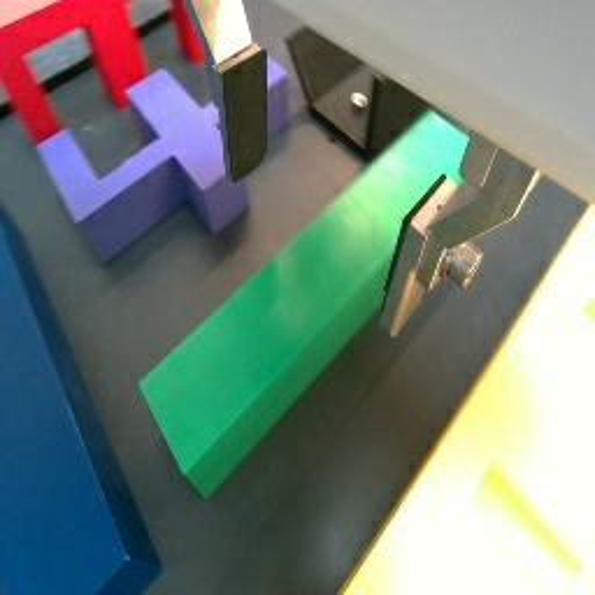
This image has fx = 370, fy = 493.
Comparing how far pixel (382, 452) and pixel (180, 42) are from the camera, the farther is pixel (180, 42).
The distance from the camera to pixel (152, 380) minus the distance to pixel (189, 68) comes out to -0.160 metres.
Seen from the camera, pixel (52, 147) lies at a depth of 0.228 metres.
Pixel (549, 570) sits 0.105 metres from the camera.
